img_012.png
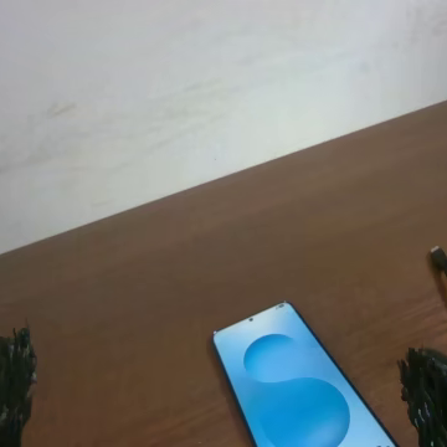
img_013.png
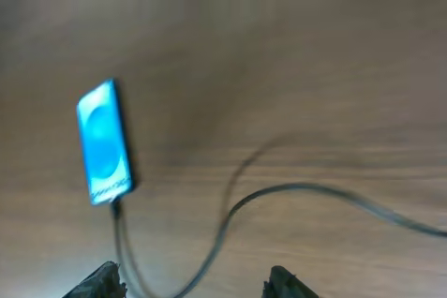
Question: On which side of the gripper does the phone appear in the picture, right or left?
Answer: left

